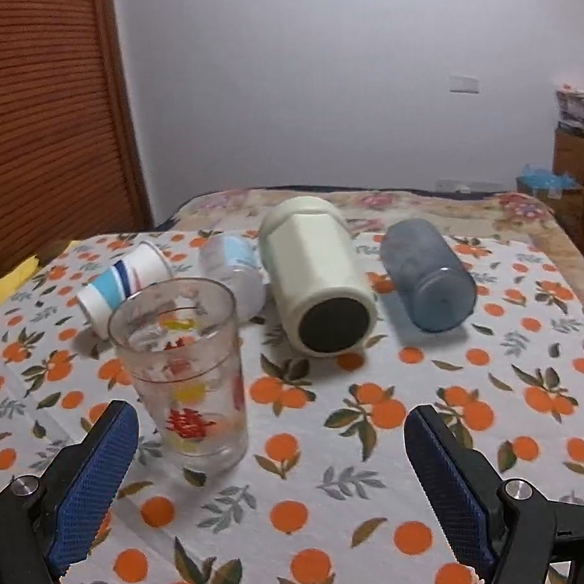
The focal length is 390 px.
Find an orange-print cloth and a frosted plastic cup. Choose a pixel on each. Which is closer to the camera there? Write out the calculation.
Orange-print cloth: at (308, 570), depth ≈ 16.4 cm
Frosted plastic cup: at (177, 330), depth ≈ 22.0 cm
Depths: 16.4 < 22.0
Answer: orange-print cloth
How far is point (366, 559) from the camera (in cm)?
16.6
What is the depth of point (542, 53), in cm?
146.6
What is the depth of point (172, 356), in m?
0.168
